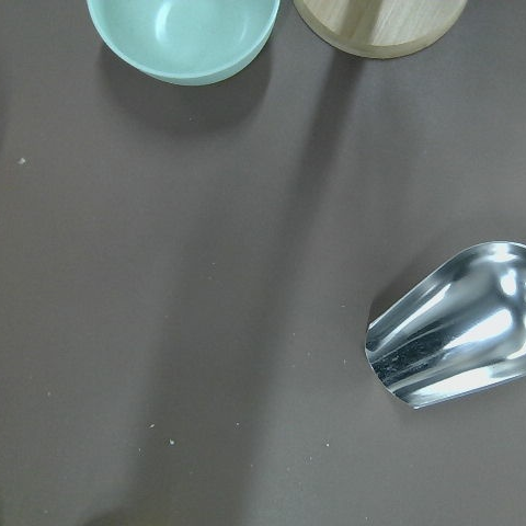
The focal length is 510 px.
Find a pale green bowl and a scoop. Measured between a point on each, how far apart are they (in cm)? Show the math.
Pale green bowl: at (193, 43), depth ≈ 39.4 cm
Scoop: at (488, 318), depth ≈ 36.8 cm
Offset across the image ≈ 30.6 cm
Depth offset = 39.4 − 36.8 = 2.6 cm
Straight-line distance = √(offset across the image² + depth offset²) = √(30.6² + 2.6²) = 30.7 cm
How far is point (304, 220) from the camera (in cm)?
39.5
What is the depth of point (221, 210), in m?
0.395
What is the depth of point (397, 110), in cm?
40.2
